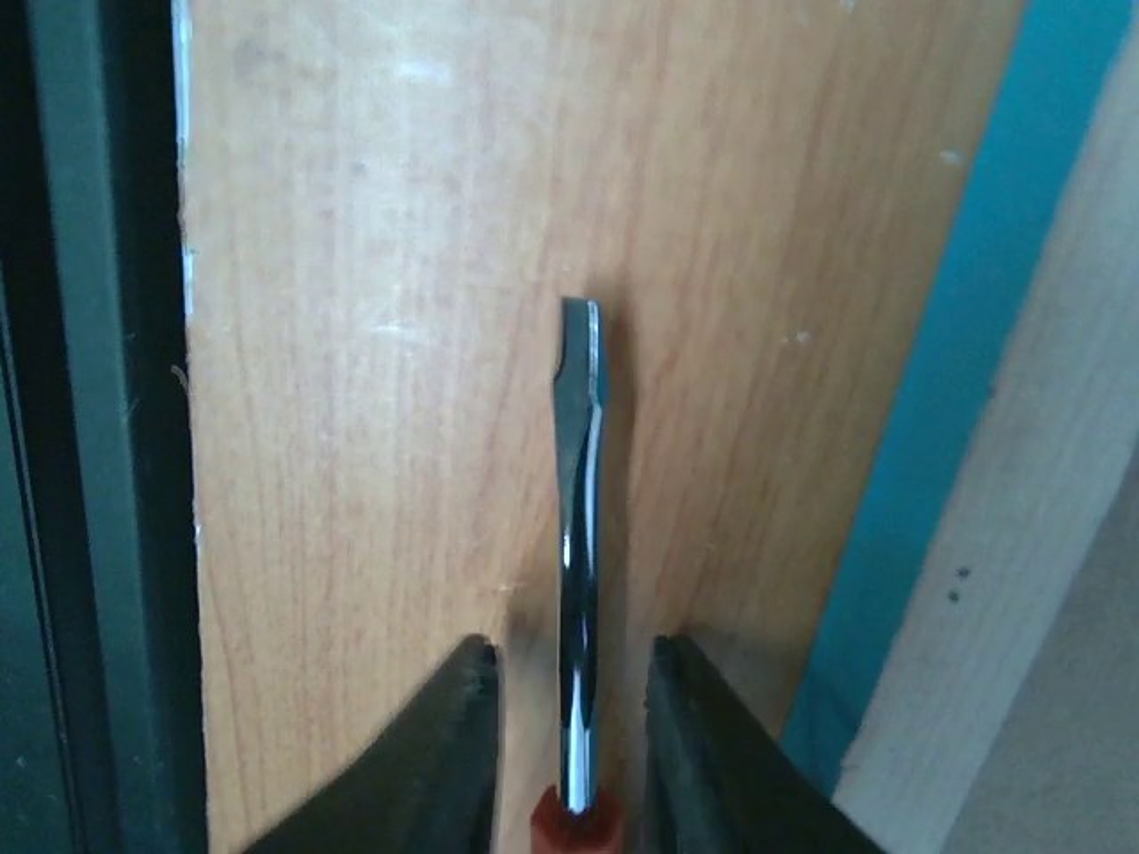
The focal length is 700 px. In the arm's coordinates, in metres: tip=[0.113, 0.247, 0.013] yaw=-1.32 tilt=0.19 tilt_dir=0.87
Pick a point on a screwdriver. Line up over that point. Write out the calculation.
Screwdriver: at (577, 499)
Spot straight below the gripper: (579, 660)
Error right in the image ≈ 0.000 m
Error up in the image ≈ 0.024 m
Image right, in the arm's axes = (cos(yaw), sin(yaw)) = (cos(-1.32), sin(-1.32)) = (0.248, -0.969)
Image up, in the arm's axes = (-sin(yaw), cos(yaw)) = (0.969, 0.248)
Move = error right * image right + error up * image up = 0.000 * (0.248, -0.969) + 0.024 * (0.969, 0.248) = (0.023, 0.006) m
New position = tip + move = (0.113, 0.247) + (0.023, 0.006) = (0.136, 0.253) m
Distance to move = sqrt(0.023^2 + 0.006^2) = 0.024 m
Lined up already (within 0.02 m)? 0.024 >= 0.02, so no
